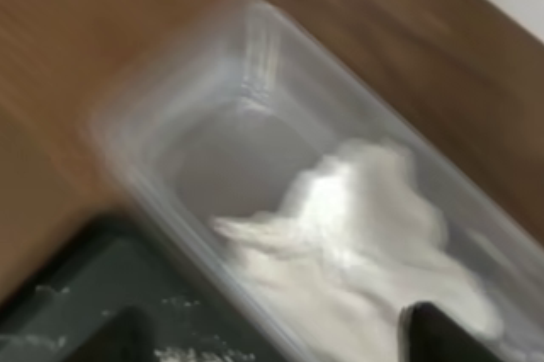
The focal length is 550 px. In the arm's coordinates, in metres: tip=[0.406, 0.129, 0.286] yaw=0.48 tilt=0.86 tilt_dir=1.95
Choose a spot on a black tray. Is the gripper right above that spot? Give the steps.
Black tray: at (111, 271)
Going straight down, the gripper lands at: (217, 358)
Error right in the picture ≈ -0.076 m
Error up in the picture ≈ 0.055 m
Picture right, in the arm's axes = (cos(yaw), sin(yaw)) = (cos(0.48), sin(0.48)) = (0.887, 0.462)
Picture up, in the arm's axes = (-sin(yaw), cos(yaw)) = (-0.462, 0.887)
Move = error right * picture right + error up * picture up = -0.076 * (0.887, 0.462) + 0.055 * (-0.462, 0.887) = (-0.093, 0.014) m
Goal = tip + move = (0.406, 0.129) + (-0.093, 0.014) = (0.313, 0.143) m
Distance to move = sqrt((-0.093)^2 + 0.014^2) = 0.094 m
Lined up (within 0.02 m)? 0.094 >= 0.02, so no
